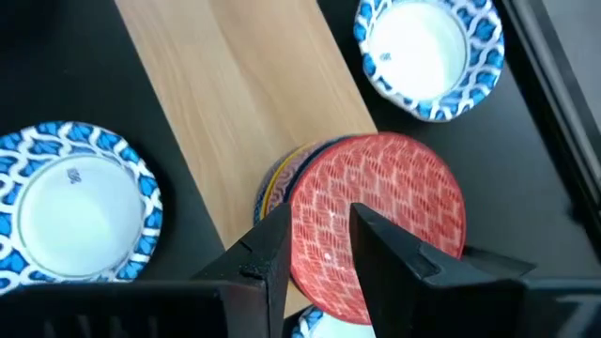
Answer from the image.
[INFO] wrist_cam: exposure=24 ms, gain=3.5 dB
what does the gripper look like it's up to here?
It seems to be picking up or stacking round dishes.

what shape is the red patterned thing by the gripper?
round, like a disc

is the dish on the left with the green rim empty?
The dish on the left has a blue and white patterned rim, not green, and it looks empty.

Any idea how far the spot at pixel <244, 113> is from point <277, 37> in centimeters? Just the number.
9.2

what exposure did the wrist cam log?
24 ms

